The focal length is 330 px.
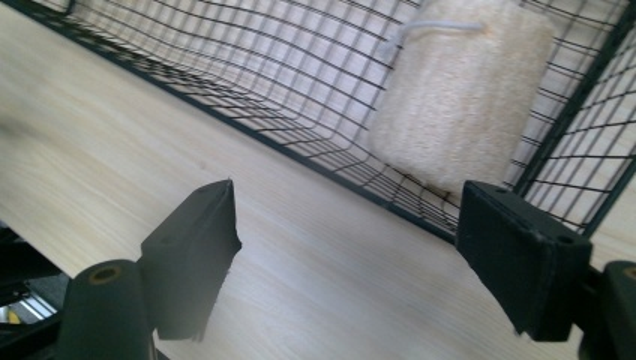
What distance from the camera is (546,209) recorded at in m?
0.174

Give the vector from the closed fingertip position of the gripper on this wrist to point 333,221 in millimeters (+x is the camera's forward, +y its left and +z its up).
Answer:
(98, -2, -20)

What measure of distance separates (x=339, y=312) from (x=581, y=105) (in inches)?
7.05

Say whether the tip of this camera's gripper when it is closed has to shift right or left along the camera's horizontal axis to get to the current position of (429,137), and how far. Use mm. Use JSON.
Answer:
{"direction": "right", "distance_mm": 35}

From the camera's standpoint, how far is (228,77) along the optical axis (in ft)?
0.759

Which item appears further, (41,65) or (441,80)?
(41,65)

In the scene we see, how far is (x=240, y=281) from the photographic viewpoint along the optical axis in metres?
0.234

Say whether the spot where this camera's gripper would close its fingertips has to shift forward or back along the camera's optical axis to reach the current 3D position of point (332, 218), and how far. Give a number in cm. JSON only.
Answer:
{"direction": "forward", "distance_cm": 9.8}

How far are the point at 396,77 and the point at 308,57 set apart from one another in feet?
0.286

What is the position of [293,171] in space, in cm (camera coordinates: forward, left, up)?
(21.8, 1.6, 0.5)

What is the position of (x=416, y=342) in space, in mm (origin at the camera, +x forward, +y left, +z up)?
(197, -60, -99)

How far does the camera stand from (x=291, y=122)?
21.7 centimetres

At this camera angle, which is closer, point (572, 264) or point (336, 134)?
point (572, 264)

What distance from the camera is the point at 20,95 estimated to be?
0.301m

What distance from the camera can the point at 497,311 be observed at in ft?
0.600

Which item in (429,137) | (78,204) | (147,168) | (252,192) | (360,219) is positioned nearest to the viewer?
(429,137)

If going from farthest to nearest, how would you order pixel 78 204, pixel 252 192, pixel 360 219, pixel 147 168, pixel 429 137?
1. pixel 78 204
2. pixel 147 168
3. pixel 252 192
4. pixel 360 219
5. pixel 429 137

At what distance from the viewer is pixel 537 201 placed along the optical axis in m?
0.175

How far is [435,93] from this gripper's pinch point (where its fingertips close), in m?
0.058

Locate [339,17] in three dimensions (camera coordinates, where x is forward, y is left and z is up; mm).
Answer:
(205, -14, 103)

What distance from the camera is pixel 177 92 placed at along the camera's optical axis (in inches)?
5.75

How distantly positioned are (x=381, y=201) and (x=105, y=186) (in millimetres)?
250

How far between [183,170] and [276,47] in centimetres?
11.3

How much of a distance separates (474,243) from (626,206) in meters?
0.136

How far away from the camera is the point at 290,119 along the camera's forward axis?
0.714 feet

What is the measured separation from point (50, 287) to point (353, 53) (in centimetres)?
156.6

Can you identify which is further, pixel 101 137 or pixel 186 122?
pixel 101 137
